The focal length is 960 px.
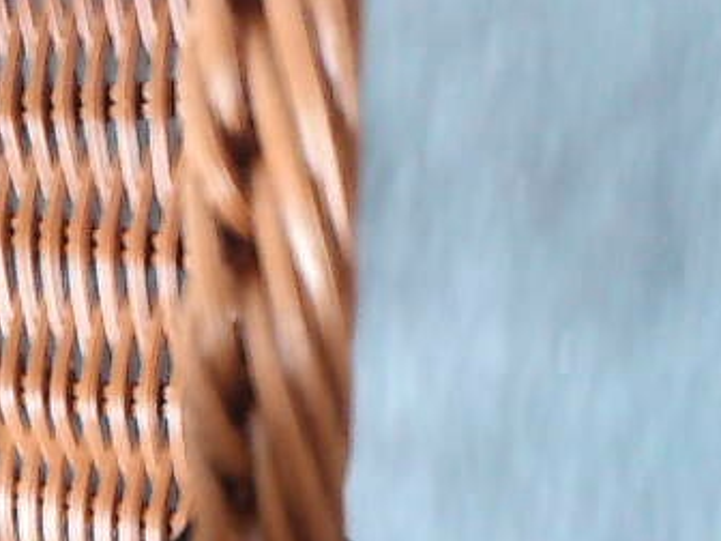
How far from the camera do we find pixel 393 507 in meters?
0.19

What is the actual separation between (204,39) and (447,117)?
108 millimetres

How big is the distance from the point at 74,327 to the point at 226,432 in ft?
0.31

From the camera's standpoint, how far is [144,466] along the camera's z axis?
0.17 meters

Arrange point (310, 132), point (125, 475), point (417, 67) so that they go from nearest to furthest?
point (310, 132)
point (125, 475)
point (417, 67)

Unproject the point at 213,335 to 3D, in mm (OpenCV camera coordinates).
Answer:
(-13, 6, 82)

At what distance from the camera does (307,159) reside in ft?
0.26

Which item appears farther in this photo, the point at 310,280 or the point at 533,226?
the point at 533,226

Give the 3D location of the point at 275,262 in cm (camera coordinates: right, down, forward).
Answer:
(-0.7, -0.1, 8.0)

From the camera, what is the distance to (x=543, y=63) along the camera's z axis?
18.0cm

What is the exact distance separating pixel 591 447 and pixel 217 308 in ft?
0.38

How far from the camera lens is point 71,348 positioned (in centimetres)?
17.0

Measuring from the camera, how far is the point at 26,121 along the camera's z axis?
0.569ft

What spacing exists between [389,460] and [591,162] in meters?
0.07

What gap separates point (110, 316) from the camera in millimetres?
168

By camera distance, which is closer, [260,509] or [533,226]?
[260,509]

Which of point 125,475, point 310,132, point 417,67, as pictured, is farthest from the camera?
point 417,67

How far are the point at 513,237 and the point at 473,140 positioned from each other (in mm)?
19

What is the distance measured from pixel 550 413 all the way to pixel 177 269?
74 millimetres

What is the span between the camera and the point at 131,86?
16.8 cm

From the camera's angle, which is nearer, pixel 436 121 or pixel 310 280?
pixel 310 280

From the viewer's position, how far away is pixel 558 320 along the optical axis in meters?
0.18

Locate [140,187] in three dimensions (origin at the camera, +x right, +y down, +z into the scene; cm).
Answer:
(-3.8, -1.4, 16.7)
